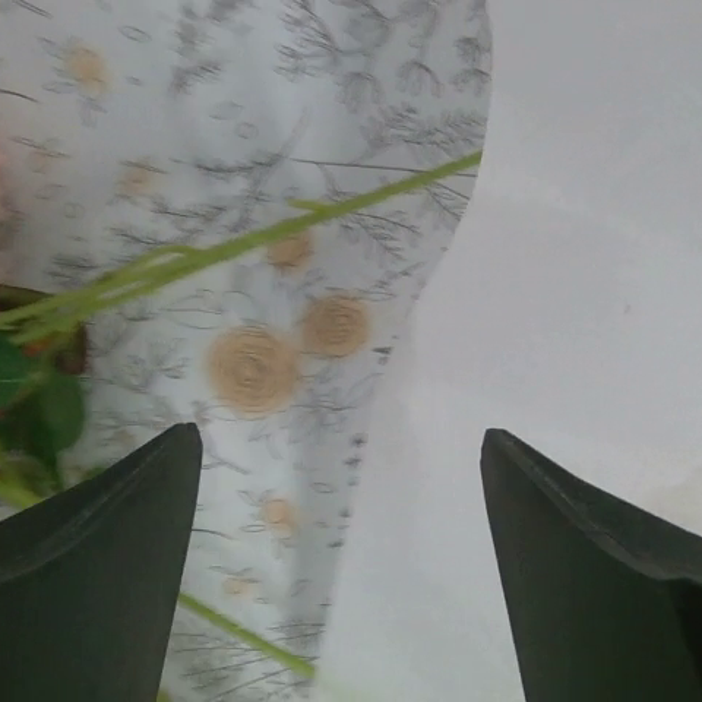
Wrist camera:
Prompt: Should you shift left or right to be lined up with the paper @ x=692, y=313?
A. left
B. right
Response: B

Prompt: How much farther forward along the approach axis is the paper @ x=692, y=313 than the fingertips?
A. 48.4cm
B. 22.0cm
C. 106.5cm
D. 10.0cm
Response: D

